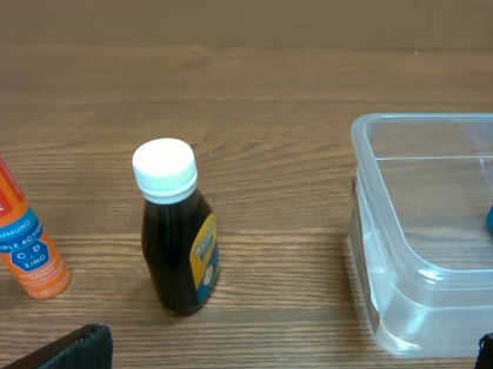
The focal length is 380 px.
Prompt: Find the true width of the white cap @ (x=162, y=158).
Response: 28 millimeters.

